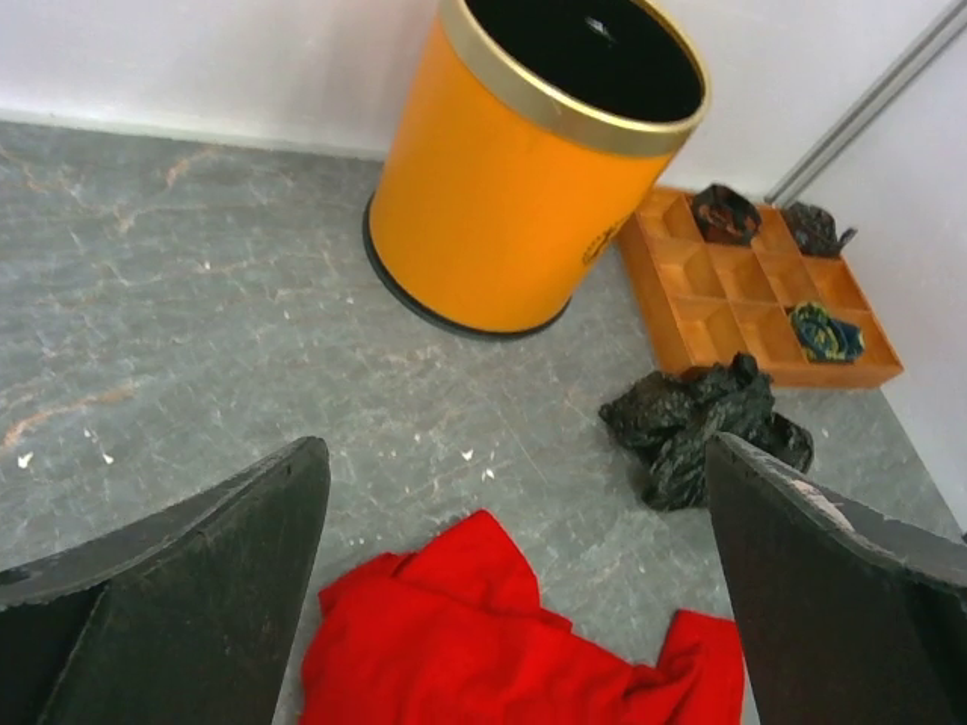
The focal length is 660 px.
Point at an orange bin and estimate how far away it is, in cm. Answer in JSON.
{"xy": [580, 144], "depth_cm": 44.5}
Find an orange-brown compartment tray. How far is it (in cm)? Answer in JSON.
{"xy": [718, 293], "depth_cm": 76.2}
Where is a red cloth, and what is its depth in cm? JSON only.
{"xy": [443, 648], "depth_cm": 44.1}
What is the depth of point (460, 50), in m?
0.44
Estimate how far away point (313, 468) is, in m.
0.14
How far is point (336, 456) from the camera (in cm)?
51.4
